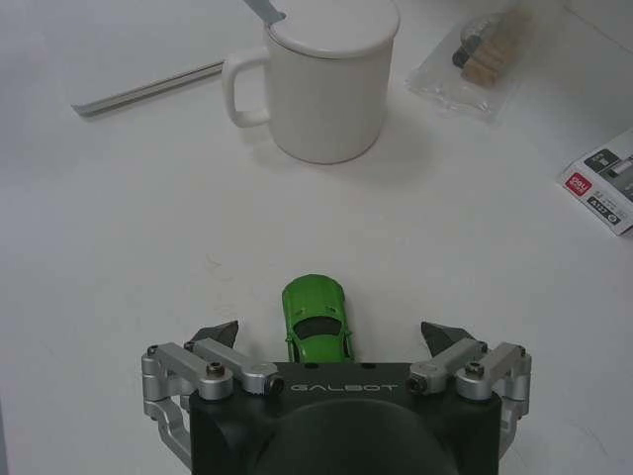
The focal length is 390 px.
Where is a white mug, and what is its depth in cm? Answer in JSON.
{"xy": [326, 84], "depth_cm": 23.9}
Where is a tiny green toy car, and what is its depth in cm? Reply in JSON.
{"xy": [313, 299], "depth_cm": 22.7}
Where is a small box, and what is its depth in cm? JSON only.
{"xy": [598, 178], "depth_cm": 26.8}
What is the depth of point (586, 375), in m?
0.23
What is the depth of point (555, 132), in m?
0.32
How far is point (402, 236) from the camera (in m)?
0.27
